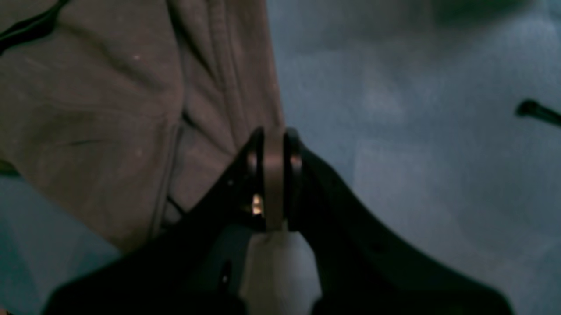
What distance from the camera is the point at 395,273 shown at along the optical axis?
0.159ft

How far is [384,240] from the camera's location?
57 mm
